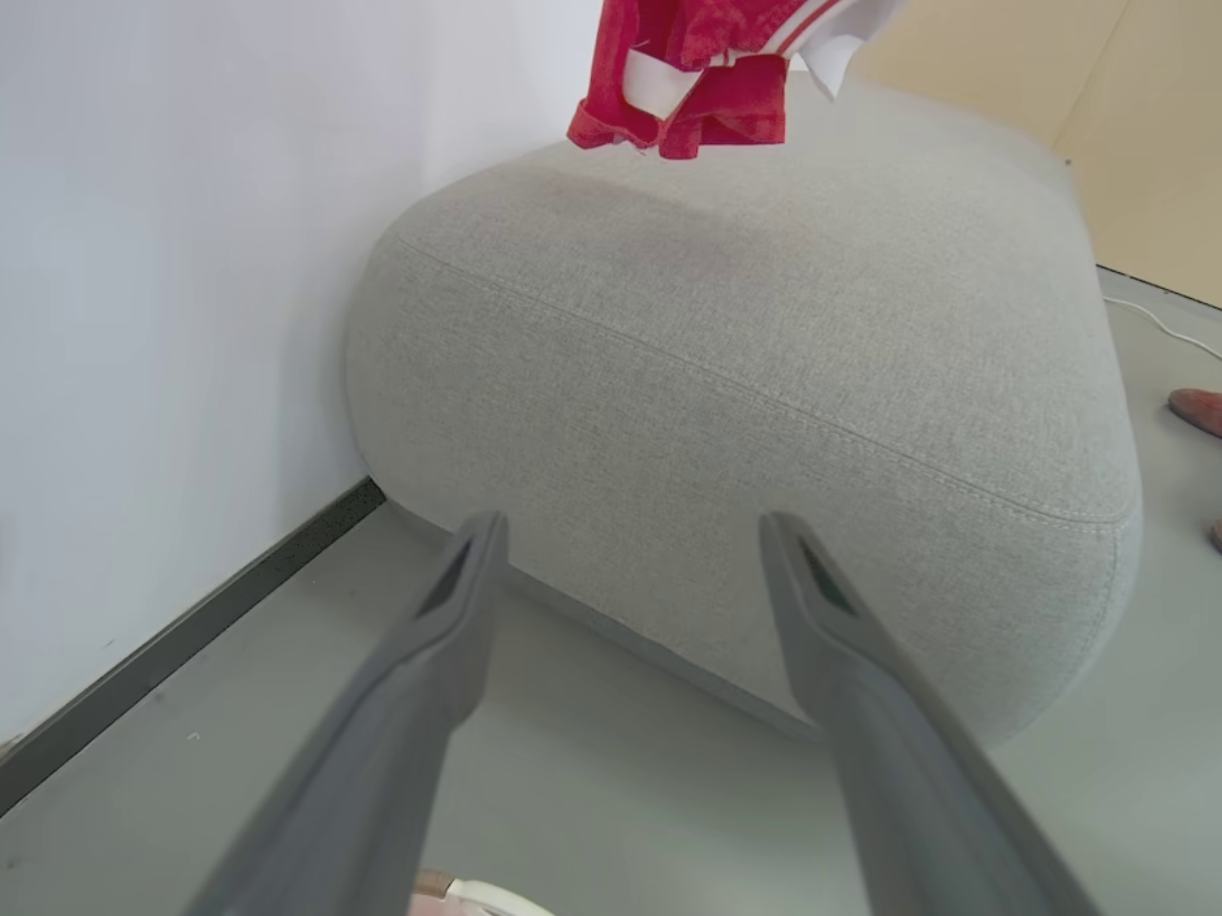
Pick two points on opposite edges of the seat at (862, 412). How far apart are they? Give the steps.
Physical size ≈ 51.8 cm
Opposite edges: (439, 191), (1139, 556)
Size in pixels = √((1139 - 439)² + (556 - 191)²) = 789 px
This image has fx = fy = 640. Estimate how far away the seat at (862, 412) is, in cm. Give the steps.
Depth = focal length × physical size / size in pixels = 640 × 51.8 / 789 = 42.0 cm
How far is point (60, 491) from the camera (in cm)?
38.7
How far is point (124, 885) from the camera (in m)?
0.405
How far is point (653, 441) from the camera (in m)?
0.395
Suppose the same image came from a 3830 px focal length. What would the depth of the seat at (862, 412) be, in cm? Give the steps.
Depth = focal length × physical size / size in pixels = 3830 × 51.8 / 789 = 251.4 cm
